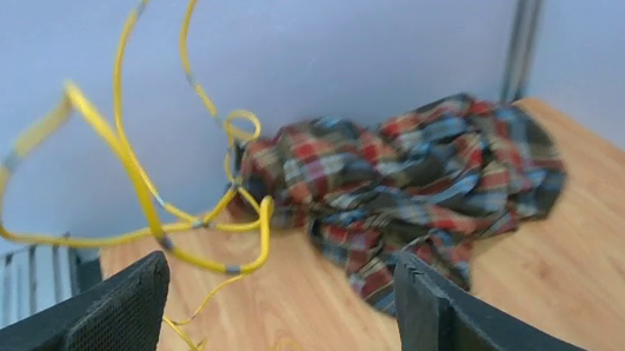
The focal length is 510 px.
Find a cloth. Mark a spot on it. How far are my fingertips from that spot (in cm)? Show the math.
Where the fingertips would meet: pixel (282, 265), depth ~ 14.9 cm
Cloth: pixel (419, 184), depth ~ 59.7 cm
Ahead = object depth - fingertip depth = 59.7 - 14.9 = 44.8 cm
Right of the fingertips ~ 14.4 cm
Down from the fingertips ~ -3.6 cm
Distance = sqrt(ahead**2 + right**2 + down**2) = sqrt(44.8**2 + 14.4**2 + (-3.6)**2) = 47.2 cm
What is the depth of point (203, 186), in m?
0.719
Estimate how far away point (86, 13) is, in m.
0.535
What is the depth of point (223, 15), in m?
0.593
